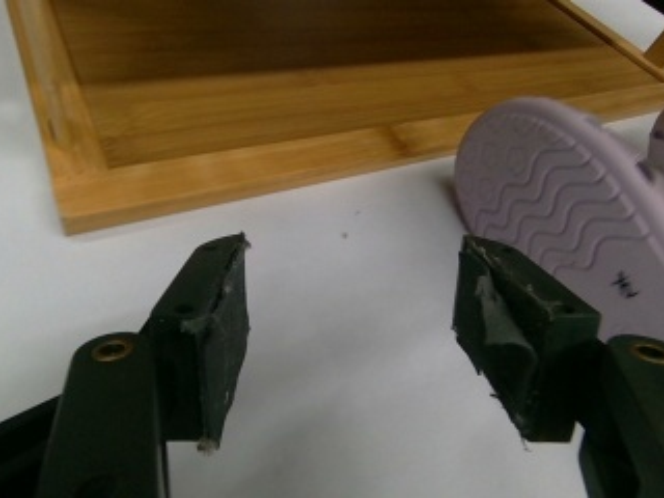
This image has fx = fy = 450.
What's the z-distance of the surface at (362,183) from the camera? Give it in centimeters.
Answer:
21.6 centimeters
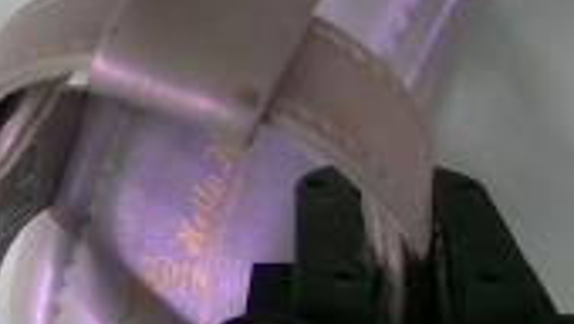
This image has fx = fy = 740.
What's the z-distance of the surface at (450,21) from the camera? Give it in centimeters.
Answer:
10.8 centimeters
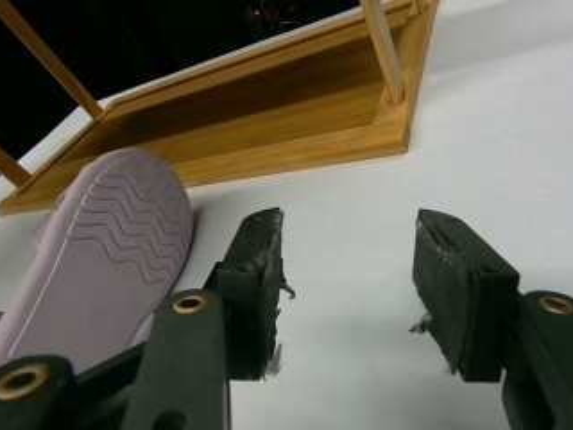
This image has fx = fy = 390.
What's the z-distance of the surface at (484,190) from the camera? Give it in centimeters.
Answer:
16.2 centimeters
